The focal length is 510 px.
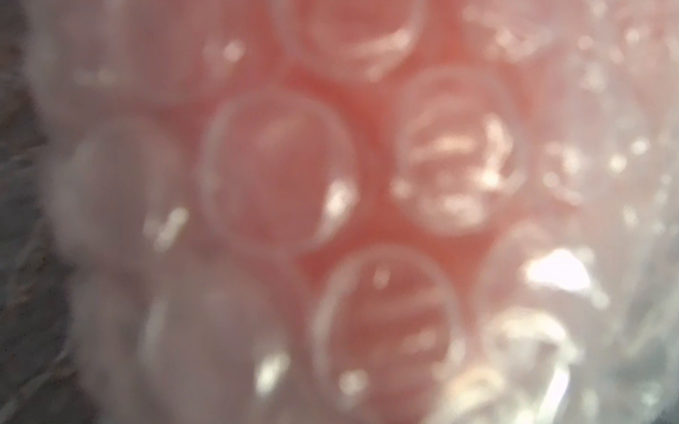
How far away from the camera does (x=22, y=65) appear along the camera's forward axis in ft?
0.273

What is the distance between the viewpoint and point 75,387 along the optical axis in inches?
3.73

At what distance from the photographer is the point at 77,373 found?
95 mm

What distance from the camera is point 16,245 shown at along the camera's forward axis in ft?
0.283
